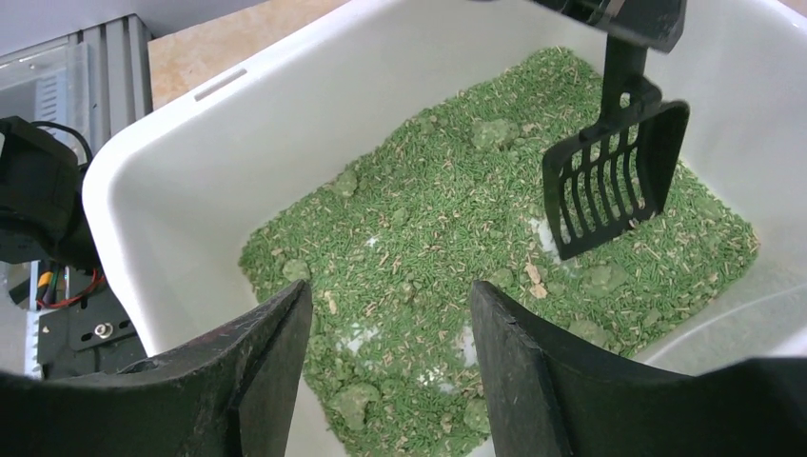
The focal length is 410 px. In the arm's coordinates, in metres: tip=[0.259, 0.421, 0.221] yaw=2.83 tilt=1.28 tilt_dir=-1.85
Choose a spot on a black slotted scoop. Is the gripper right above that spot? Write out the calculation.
Black slotted scoop: pixel (609, 167)
Going straight down, the gripper lands at: (419, 353)
Offset right in the picture: about 0.142 m
Offset up in the picture: about 0.119 m
Picture right, in the arm's axes = (cos(yaw), sin(yaw)) = (cos(2.83), sin(2.83)) = (-0.952, 0.307)
Picture up, in the arm's axes = (-sin(yaw), cos(yaw)) = (-0.307, -0.952)
Move = offset right * picture right + offset up * picture up = 0.142 * (-0.952, 0.307) + 0.119 * (-0.307, -0.952) = (-0.172, -0.070) m
New position = tip + move = (0.259, 0.421) + (-0.172, -0.070) = (0.087, 0.351) m
Length of the move = sqrt((-0.172)^2 + (-0.070)^2) = 0.186 m
Lined up (within 0.02 m)? 0.186 >= 0.02, so no
